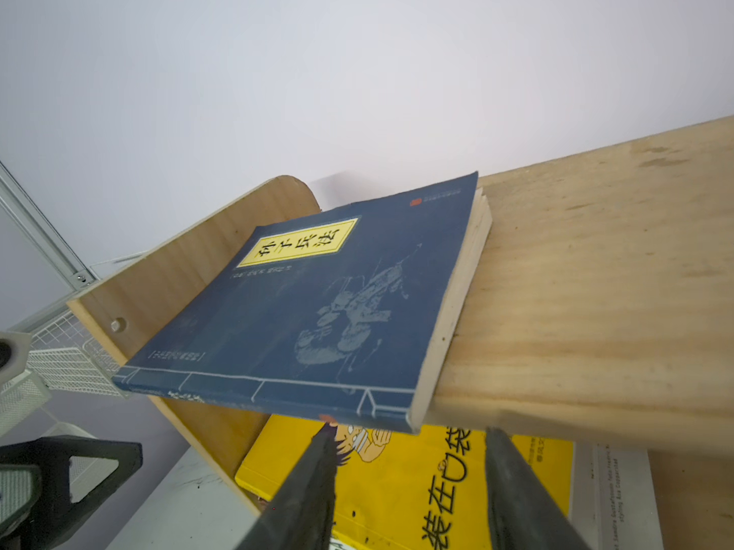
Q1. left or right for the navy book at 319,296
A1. left

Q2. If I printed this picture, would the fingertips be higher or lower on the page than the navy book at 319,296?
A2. lower

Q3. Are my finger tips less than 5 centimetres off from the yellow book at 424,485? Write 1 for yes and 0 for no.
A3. 0

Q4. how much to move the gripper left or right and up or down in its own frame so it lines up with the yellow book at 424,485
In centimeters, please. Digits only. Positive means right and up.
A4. 1.2, -10.2

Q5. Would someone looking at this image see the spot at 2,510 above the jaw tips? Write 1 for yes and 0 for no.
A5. 0

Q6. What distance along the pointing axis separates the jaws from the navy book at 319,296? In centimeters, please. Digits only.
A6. 7.7

